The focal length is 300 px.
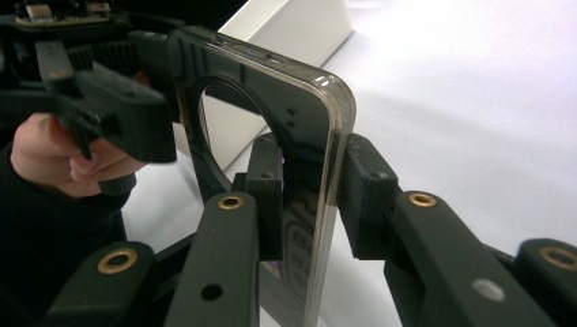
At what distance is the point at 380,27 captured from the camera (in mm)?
366

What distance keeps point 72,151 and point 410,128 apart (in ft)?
0.81

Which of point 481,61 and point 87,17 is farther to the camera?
point 481,61

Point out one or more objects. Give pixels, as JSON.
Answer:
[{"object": "phone", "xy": [306, 102]}]

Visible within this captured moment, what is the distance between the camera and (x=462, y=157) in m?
0.21

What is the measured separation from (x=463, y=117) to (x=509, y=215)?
87 millimetres

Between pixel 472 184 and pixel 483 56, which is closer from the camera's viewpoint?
pixel 472 184

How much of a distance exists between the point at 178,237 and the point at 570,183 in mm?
338

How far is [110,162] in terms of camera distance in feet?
0.63

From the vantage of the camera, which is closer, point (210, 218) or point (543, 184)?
point (210, 218)

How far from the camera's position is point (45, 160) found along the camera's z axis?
7.58 inches

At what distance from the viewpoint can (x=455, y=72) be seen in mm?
262

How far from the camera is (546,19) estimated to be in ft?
0.80

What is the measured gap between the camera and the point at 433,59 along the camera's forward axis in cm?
28.5

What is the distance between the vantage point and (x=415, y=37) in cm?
31.9

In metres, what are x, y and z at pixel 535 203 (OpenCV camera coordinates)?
(0.146, 0.024, 0.174)

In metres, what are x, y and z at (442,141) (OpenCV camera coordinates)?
(0.120, -0.017, 0.229)

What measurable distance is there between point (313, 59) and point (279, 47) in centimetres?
5.5
